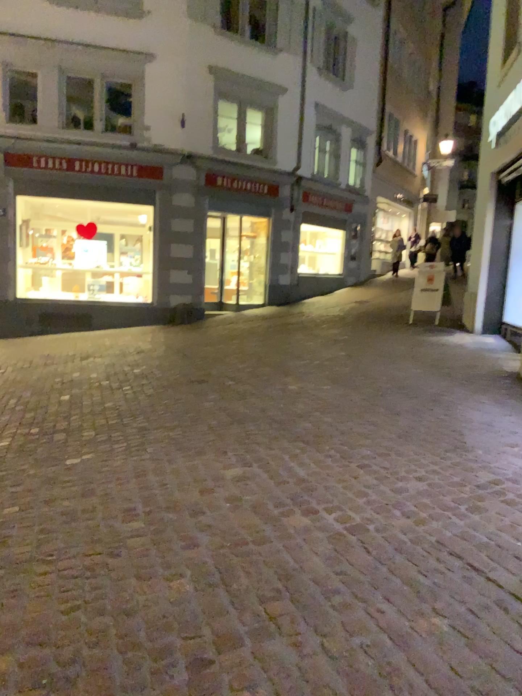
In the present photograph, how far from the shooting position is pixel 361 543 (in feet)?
8.31

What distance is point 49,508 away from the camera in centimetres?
318

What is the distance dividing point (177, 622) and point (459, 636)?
97cm

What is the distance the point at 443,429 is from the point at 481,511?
138cm

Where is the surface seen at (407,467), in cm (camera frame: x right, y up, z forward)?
(87, -75, 341)

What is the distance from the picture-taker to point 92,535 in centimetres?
282

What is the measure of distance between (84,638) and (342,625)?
902 mm

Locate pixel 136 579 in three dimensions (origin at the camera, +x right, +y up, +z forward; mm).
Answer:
(-514, -989, 2389)

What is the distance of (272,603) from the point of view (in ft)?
7.00

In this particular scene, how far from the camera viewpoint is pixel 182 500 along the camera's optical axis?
3146 millimetres

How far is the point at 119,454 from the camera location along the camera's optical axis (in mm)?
3992

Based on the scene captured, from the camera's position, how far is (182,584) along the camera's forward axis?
2316 millimetres

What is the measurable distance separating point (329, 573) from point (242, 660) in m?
0.58

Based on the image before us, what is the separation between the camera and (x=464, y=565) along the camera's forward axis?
231cm

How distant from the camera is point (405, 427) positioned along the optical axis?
4238 mm

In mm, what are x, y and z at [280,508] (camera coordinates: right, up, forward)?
(103, -863, 2959)

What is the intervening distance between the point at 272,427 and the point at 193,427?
624 mm
